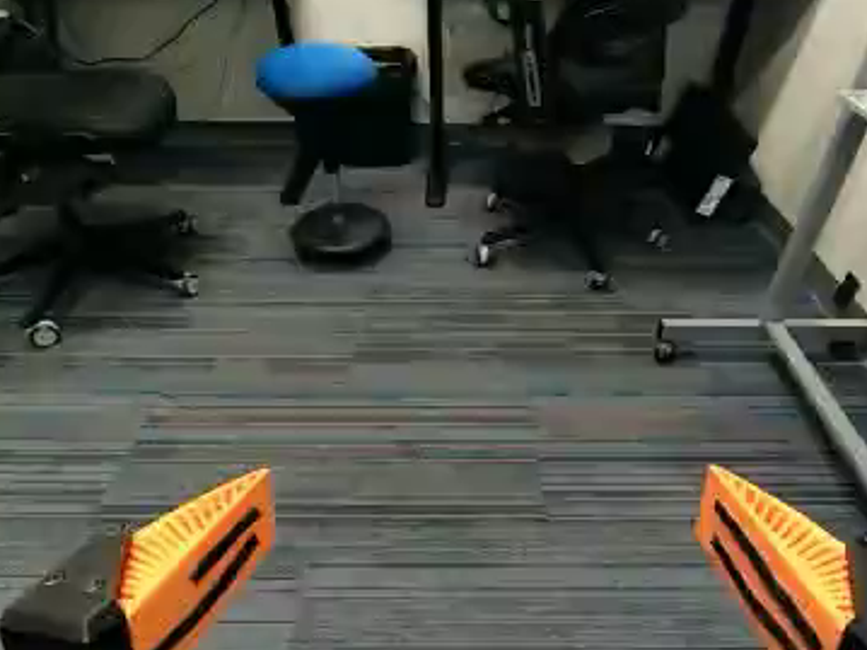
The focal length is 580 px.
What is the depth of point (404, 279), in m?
1.786
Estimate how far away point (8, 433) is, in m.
1.299
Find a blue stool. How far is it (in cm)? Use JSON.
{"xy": [322, 85], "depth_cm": 146.4}
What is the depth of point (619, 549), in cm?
109.6
